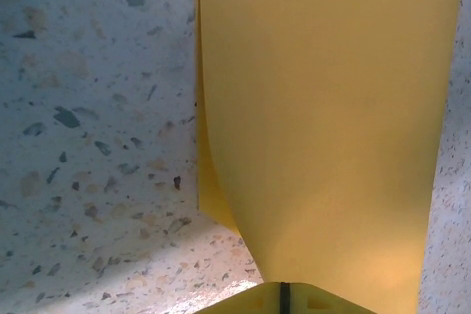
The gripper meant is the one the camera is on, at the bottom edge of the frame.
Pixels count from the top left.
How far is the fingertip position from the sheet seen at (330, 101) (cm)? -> 5.8 cm
